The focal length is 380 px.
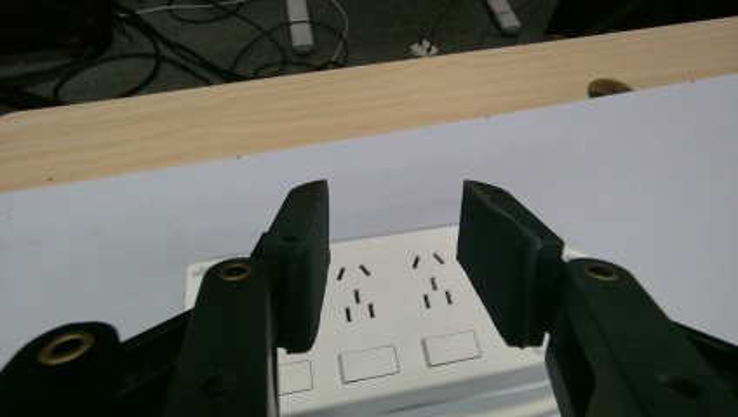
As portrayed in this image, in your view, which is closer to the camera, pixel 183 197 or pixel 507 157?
pixel 183 197

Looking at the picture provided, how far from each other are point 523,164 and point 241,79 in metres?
1.102

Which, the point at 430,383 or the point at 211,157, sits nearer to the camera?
the point at 430,383

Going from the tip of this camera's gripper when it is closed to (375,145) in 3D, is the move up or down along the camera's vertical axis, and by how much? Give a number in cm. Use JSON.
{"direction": "up", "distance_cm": 5.7}

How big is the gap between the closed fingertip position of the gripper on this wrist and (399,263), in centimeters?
10.9

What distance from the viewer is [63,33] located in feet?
3.794

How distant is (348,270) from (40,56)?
4.925ft

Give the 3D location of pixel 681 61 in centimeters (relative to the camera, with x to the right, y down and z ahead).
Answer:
(31.6, -15.0, 38.0)

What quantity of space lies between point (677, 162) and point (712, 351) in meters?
0.299

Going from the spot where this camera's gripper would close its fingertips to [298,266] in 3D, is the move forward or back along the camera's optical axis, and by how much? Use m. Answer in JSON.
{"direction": "back", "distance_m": 0.037}

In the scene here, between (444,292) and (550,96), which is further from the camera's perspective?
(550,96)

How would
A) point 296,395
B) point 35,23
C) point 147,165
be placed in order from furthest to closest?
1. point 35,23
2. point 147,165
3. point 296,395

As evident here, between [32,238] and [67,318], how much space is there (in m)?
0.065

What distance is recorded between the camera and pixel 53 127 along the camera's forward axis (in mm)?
311

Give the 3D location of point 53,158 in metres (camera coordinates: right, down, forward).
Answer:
(-0.250, -0.040, 0.297)

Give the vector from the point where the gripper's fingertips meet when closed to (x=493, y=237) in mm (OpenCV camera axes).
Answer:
(21, 0, -20)

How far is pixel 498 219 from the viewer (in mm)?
91

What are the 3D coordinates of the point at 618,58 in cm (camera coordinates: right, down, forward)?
(25.2, -15.3, 37.9)

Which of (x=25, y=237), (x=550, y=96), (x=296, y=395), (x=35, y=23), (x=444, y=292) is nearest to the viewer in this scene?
(x=296, y=395)

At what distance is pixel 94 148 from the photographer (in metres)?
0.303

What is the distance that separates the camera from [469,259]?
11.1 centimetres

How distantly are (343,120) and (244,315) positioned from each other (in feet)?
0.918

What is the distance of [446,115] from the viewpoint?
0.333 meters

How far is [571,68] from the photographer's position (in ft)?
1.206

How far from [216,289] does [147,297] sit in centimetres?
19.7

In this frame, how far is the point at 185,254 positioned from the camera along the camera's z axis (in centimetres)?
24.2

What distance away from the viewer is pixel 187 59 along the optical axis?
122.6 cm
